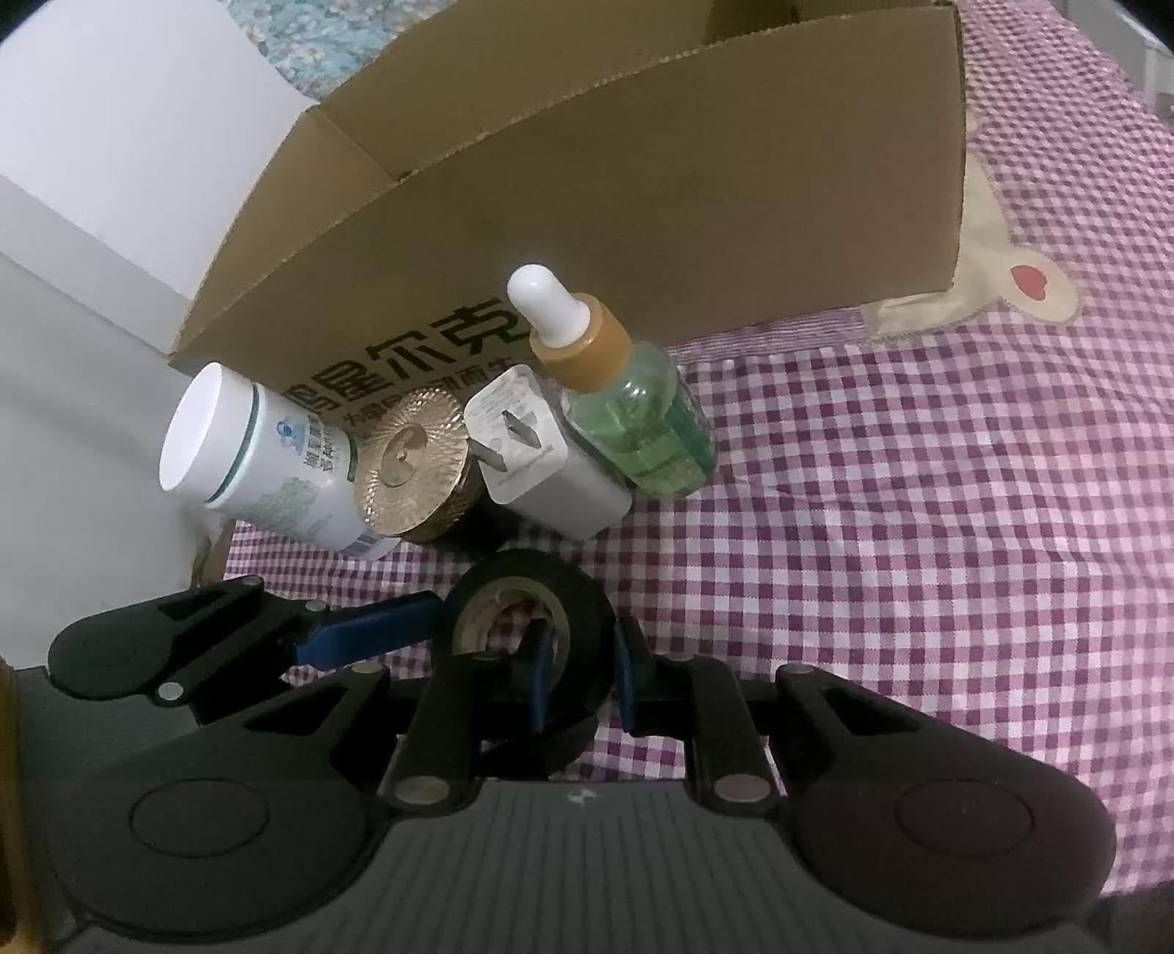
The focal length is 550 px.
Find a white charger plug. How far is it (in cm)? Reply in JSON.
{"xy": [547, 463], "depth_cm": 15.0}
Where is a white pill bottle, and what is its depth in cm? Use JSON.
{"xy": [265, 463], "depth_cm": 16.7}
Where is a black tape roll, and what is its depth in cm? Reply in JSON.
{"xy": [591, 612], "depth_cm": 14.9}
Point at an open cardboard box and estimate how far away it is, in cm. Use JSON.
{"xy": [624, 184], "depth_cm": 12.5}
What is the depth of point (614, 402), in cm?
12.9
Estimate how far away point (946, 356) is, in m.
0.147
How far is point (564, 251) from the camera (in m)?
0.150
